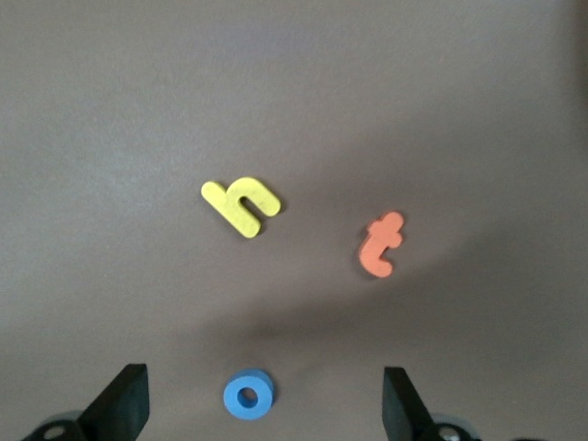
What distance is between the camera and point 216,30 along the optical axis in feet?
0.609

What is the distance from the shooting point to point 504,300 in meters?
0.197

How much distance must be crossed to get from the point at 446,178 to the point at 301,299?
0.301ft

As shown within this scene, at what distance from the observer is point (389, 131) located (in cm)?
18.9

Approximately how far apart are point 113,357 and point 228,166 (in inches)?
4.64

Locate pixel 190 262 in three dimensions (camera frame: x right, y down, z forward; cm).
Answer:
(-5.2, 2.1, 20.0)

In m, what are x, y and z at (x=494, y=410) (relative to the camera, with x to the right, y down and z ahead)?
(0.105, 0.099, 0.205)

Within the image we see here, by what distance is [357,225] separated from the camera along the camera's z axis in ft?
0.640

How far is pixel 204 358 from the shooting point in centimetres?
20.6

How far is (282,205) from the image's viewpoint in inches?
7.68

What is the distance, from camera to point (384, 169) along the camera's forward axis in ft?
0.628

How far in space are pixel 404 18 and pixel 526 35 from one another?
56 millimetres

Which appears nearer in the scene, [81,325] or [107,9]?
[107,9]

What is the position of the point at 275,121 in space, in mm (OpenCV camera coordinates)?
(-9, -46, 190)

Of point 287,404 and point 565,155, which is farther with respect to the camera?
point 287,404

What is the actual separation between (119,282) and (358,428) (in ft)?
0.479

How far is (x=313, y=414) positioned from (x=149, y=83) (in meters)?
0.185

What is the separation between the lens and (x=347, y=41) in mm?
184

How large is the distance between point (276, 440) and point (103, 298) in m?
0.118

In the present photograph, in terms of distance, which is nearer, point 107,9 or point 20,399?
point 107,9

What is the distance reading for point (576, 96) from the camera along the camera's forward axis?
0.183 metres
